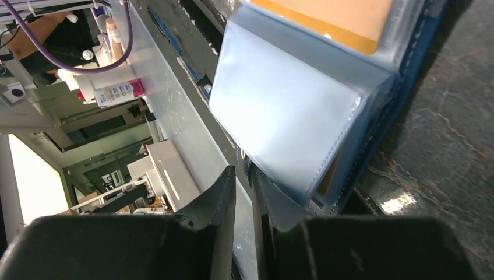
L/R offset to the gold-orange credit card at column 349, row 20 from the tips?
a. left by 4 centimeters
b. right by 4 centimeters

b. right by 4 centimeters

